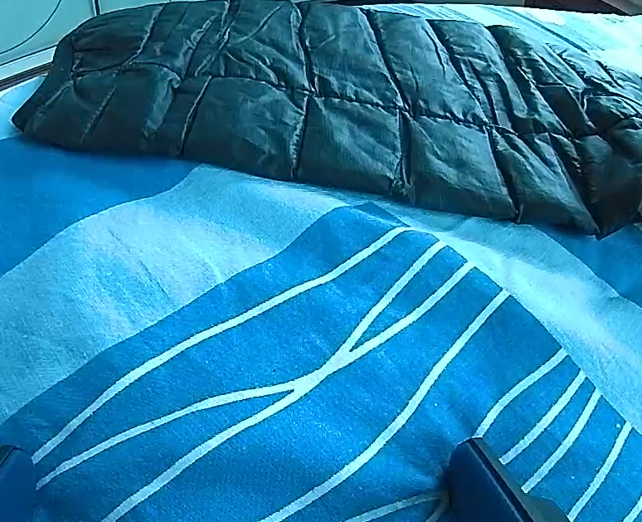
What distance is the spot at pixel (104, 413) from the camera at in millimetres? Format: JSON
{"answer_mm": 96}
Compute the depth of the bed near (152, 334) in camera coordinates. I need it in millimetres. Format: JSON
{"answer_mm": 111}
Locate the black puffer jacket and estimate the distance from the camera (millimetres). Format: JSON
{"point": [401, 119], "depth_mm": 184}
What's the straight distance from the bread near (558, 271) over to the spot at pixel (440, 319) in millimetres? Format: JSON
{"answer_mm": null}
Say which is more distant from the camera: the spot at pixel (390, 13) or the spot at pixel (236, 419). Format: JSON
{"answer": "spot at pixel (390, 13)"}
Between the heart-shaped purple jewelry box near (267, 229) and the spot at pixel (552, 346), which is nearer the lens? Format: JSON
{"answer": null}
